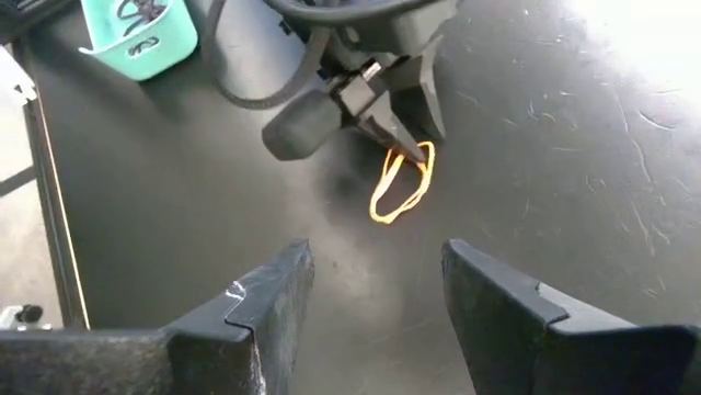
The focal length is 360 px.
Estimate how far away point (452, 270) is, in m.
0.095
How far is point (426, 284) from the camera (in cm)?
26.6
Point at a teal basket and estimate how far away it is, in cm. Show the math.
Location: (139, 54)
Opposite edges: (91, 40), (196, 40)
Size in pixels = 196 − 91 = 105 px
True size ≈ 10.4 cm
Distance = focal length × true size ÷ size in pixels = 360 × 10.4 ÷ 105 = 35.7 cm
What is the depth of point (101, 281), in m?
0.318
